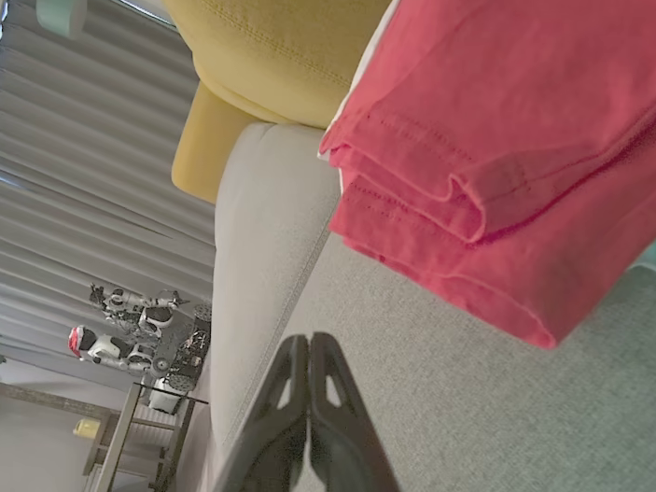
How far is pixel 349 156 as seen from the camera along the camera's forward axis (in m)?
0.18

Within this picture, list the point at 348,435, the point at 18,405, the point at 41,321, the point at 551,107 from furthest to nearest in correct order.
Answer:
the point at 41,321
the point at 18,405
the point at 551,107
the point at 348,435

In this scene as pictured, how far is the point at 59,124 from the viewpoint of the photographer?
11.365 ft

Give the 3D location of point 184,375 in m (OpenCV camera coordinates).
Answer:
(-1.101, 0.988, 3.378)

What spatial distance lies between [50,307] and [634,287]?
4331 millimetres

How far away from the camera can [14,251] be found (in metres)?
3.56

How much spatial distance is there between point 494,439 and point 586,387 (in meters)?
0.04

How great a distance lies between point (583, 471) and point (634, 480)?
0.01 metres

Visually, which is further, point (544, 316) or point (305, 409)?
point (544, 316)

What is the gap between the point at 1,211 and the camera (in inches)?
137.34

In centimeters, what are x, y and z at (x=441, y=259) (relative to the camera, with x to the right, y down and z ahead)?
(3.5, 0.4, 14.3)

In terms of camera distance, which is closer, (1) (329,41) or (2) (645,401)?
(2) (645,401)

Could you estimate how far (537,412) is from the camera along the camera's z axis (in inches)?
6.14

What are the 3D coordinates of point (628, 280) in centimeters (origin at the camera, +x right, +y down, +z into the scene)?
(9.5, 1.1, 14.8)

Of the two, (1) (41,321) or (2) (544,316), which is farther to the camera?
(1) (41,321)

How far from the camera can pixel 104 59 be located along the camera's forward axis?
3442mm

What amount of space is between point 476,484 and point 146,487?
3313 mm

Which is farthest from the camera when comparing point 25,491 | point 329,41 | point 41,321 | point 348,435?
point 41,321

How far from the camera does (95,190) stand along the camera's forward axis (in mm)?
3616

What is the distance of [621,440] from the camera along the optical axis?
13.1 centimetres

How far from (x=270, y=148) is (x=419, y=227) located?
1176 mm

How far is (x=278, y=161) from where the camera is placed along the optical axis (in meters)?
1.06

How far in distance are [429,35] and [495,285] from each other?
10.1 cm
